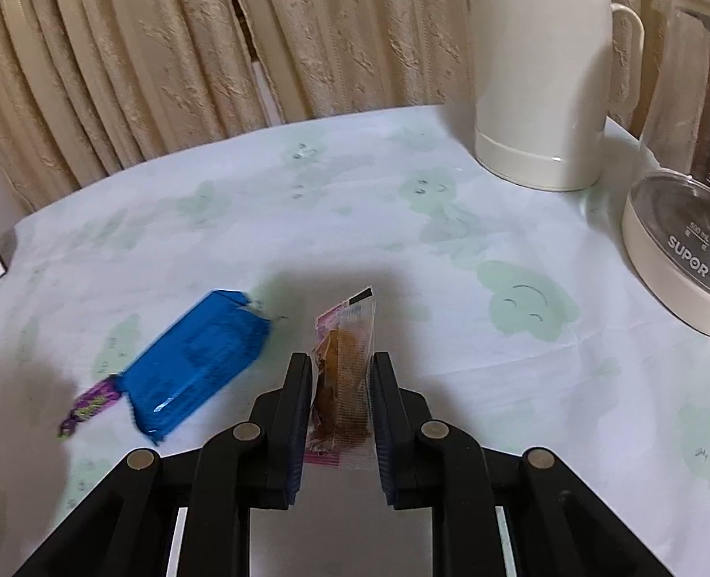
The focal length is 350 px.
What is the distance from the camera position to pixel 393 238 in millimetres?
235

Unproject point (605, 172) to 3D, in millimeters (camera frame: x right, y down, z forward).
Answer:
(225, -100, 244)

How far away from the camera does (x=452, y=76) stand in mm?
715

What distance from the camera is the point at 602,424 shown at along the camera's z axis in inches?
4.93

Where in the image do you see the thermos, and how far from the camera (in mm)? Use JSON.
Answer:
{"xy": [537, 73], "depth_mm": 185}

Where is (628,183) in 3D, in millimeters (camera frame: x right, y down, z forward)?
(238, -87, 227)

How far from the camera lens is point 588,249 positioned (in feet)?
0.637

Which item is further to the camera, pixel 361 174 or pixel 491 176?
pixel 361 174

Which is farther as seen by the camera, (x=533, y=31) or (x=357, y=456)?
(x=533, y=31)

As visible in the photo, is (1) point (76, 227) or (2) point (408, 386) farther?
(1) point (76, 227)

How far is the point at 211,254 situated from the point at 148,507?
23.1 centimetres

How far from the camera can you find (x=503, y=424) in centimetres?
14.0

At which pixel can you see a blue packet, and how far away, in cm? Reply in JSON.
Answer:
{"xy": [193, 366], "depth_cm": 16.6}

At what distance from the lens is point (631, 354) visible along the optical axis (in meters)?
0.142

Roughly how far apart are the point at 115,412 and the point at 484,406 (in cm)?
21.0

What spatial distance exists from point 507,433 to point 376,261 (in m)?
0.131

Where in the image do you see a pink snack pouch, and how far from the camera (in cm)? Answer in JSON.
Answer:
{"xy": [343, 377], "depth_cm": 11.5}

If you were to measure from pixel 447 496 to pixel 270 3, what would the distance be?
2.770 ft

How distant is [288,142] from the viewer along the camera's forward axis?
348 mm

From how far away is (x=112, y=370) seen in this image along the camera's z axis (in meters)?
0.198

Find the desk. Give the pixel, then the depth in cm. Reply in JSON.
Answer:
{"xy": [400, 240], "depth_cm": 23.4}
